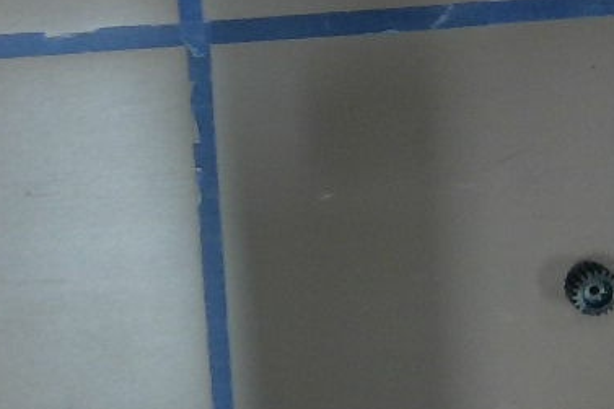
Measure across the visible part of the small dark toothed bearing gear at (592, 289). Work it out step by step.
Real size ≈ 2.5 cm
Edges: (592, 261), (592, 315)
Apparent size = 315 - 261 = 54 px
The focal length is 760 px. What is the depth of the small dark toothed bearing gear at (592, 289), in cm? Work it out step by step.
Distance from the camera = focal length * real size / apparent size = 760 * 2.5 / 54 = 35.2 cm
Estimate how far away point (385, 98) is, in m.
0.323
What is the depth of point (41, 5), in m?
0.316
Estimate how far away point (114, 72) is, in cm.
32.2
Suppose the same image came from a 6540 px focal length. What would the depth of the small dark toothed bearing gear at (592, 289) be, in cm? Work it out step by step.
Distance from the camera = focal length * real size / apparent size = 6540 * 2.5 / 54 = 302.8 cm
